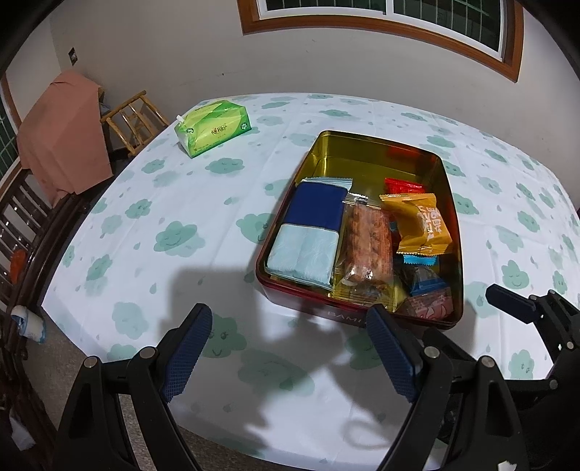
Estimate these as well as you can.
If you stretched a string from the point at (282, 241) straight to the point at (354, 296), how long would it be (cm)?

About 7.5 cm apart.

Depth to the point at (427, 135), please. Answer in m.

It's about 0.360 m away.

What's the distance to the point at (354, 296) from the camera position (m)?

Roughly 0.171 m from the viewpoint.

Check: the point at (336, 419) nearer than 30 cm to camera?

Yes.

